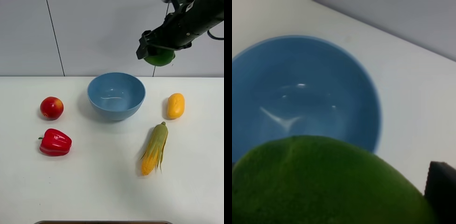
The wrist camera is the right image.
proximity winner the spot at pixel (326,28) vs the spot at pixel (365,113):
spot at pixel (365,113)
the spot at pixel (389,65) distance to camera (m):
0.419
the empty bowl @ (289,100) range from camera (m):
0.392
